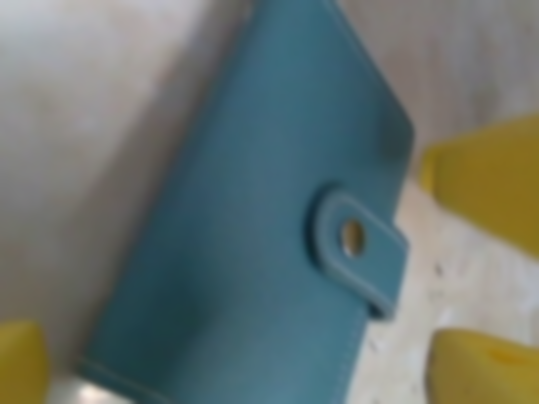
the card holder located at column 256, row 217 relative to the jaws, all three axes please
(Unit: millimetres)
right: 4 mm, then up: 6 mm, then forward: 32 mm
